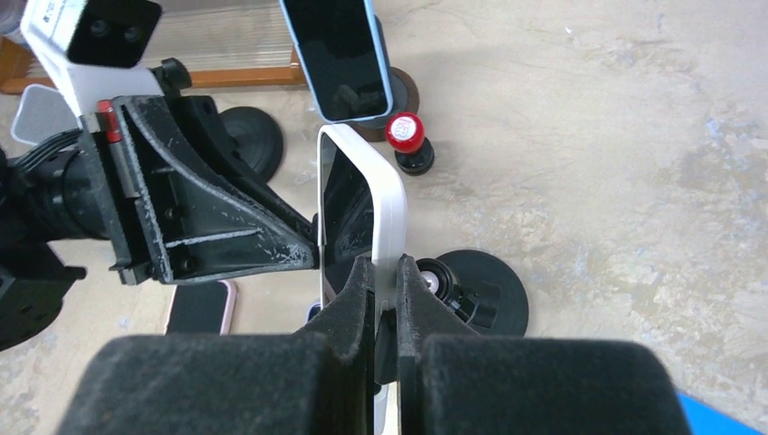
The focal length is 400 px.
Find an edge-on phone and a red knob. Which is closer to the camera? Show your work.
Edge-on phone: at (350, 186), depth ~ 17.3 cm
Red knob: at (404, 126), depth ~ 35.7 cm
Compare the depths: 17.3 < 35.7
Closer: edge-on phone
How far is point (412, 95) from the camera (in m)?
0.441
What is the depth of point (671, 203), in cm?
36.5
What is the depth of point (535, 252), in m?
0.381
